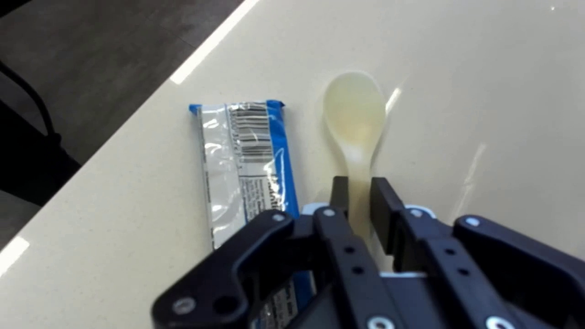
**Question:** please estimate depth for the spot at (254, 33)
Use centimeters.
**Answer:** 20.4 cm

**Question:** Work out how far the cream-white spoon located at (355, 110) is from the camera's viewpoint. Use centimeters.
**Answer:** 19.4 cm

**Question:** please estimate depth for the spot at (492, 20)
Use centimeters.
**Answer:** 24.4 cm

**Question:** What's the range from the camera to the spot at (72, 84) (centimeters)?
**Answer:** 108.3 cm

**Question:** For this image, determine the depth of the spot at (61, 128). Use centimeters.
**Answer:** 103.2 cm

